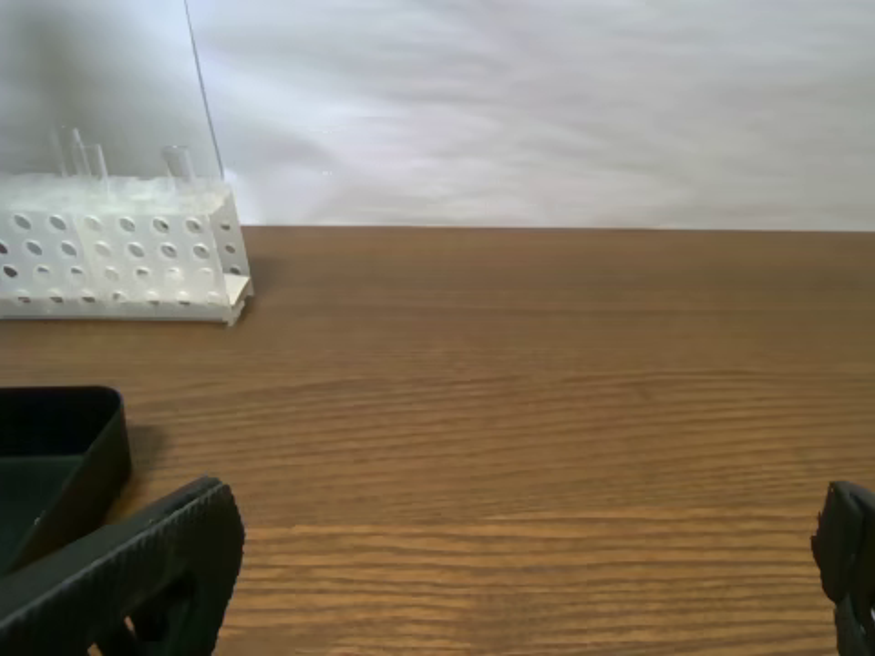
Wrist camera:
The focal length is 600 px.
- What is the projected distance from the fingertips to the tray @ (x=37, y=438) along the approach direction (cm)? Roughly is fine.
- Around 15 centimetres to go.
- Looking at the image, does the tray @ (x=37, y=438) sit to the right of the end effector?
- No
